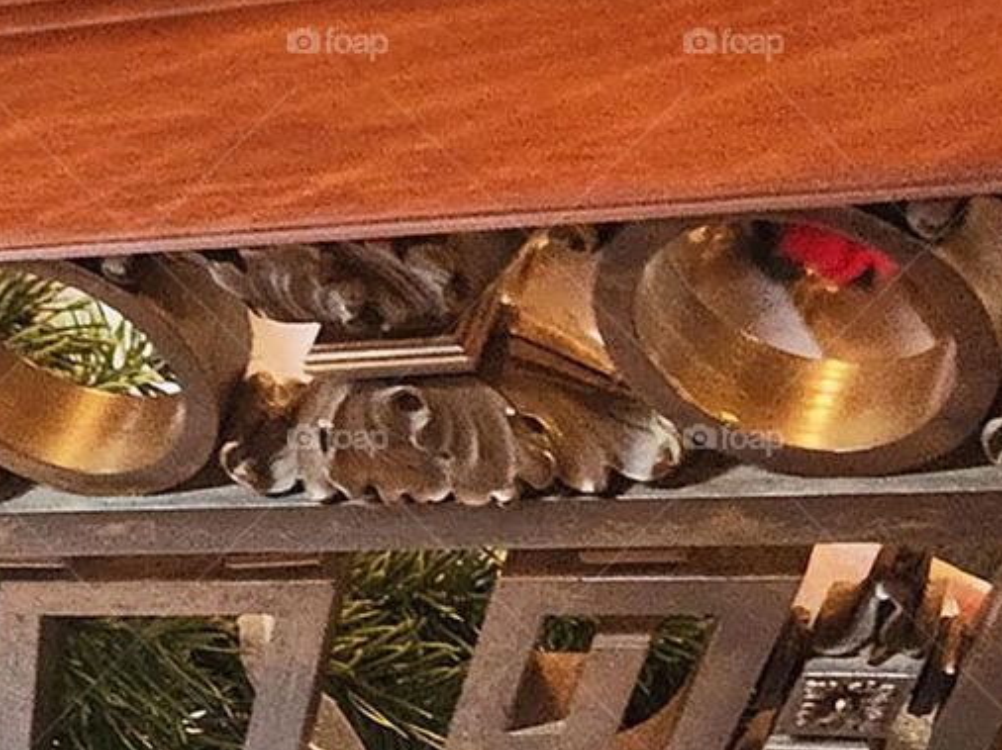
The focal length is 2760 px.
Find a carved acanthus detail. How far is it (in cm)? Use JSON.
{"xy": [448, 432], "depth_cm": 83.5}
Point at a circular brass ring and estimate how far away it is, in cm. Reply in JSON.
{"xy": [797, 382], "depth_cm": 82.0}
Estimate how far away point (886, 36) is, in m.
0.71
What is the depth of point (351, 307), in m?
0.81
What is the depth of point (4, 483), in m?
0.90
